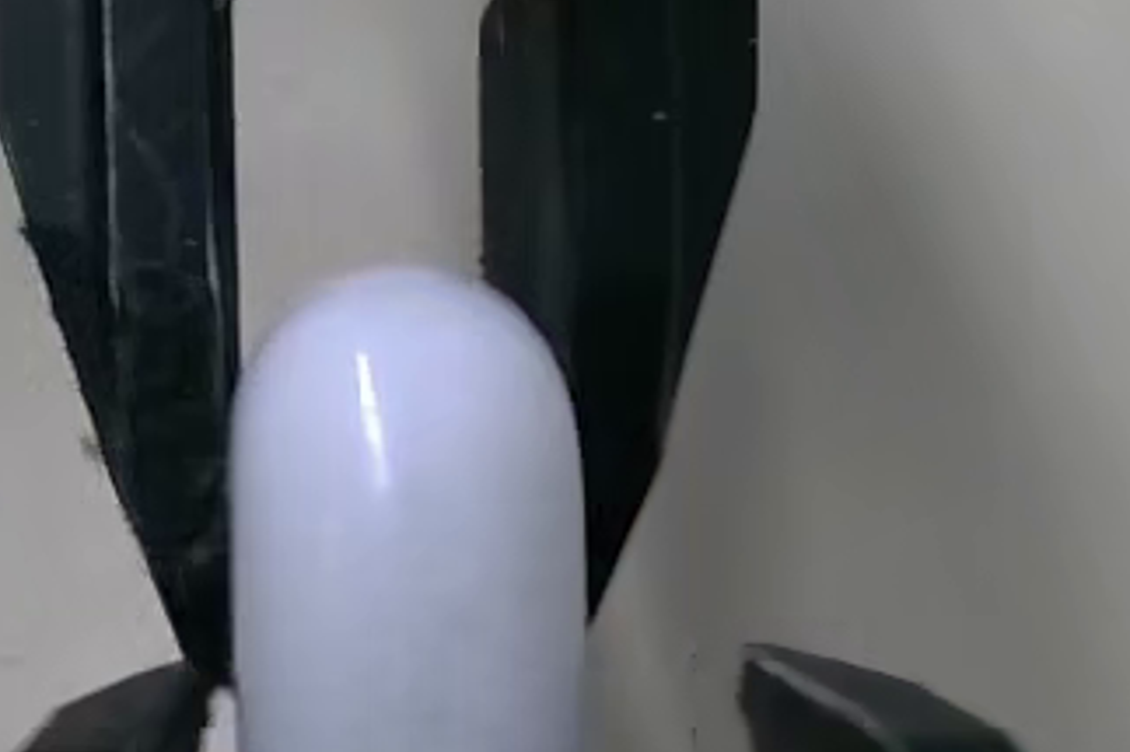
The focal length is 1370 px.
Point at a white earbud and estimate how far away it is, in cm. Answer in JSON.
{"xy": [411, 498], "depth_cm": 7.8}
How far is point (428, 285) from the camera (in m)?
0.09
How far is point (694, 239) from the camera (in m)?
0.10
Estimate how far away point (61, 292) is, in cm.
9.3
